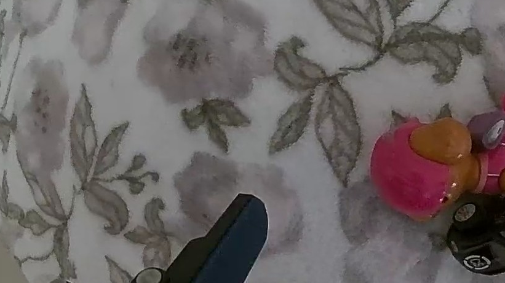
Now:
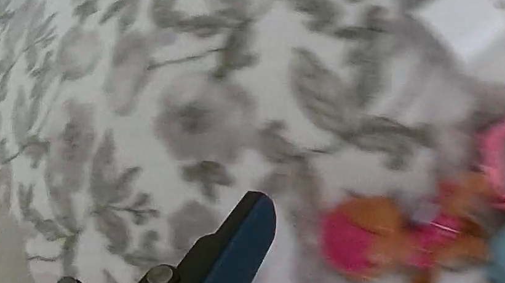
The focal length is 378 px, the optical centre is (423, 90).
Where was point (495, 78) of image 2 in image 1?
out of view
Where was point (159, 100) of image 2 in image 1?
[142, 38]
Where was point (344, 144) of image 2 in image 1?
[380, 58]
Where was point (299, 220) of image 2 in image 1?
[335, 155]
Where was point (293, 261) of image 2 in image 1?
[336, 205]
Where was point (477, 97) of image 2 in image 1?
out of view
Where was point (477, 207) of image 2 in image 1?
out of view
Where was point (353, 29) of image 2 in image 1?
out of view
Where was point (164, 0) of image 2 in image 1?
out of view
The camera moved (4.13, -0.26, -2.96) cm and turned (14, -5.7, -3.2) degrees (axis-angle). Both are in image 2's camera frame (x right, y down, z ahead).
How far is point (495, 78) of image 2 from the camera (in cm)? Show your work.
In image 1: out of view, so can't triangulate
Depth by eye ≈ 22.5 cm
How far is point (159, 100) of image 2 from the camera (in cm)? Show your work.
In image 1: (142, 38)
Lens distortion: too large to triangulate
Depth by eye ≈ 20.5 cm
